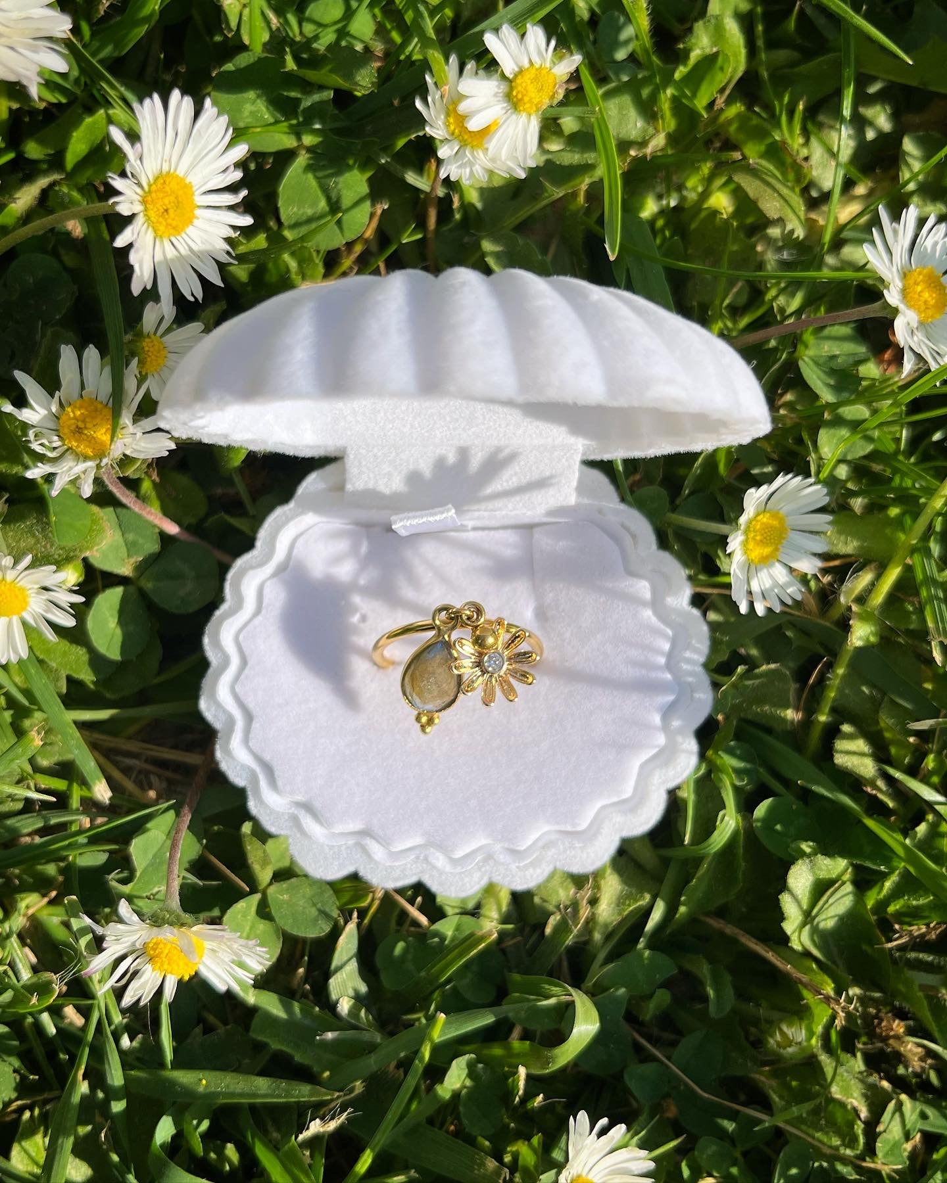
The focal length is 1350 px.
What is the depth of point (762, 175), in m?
0.18
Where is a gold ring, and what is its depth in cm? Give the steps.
Position in the image: (461, 659)
Opposite edges: (377, 665), (541, 645)
Apparent size = √((541 - 377)² + (665 - 645)²) = 165 px
Actual size ≈ 2.0 cm
Depth = focal length · actual size / apparent size = 1350 · 2.0 / 165 = 16.4 cm
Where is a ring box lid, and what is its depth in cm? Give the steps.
Position in the image: (465, 381)
Opposite edges: (171, 376), (759, 386)
Apparent size = √((759 - 171)² + (386 - 376)²) = 588 px
Actual size ≈ 5.7 cm
Depth = focal length · actual size / apparent size = 1350 · 5.7 / 588 = 13.1 cm
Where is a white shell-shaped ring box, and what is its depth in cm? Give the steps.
Position in the image: (457, 533)
Opposite edges: (448, 893), (471, 273)
Apparent size = √((471 - 448)² + (893 - 273)²) = 620 px
Actual size ≈ 7.4 cm
Depth = focal length · actual size / apparent size = 1350 · 7.4 / 620 = 16.1 cm
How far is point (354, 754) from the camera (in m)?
0.17
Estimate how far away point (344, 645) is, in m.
0.17
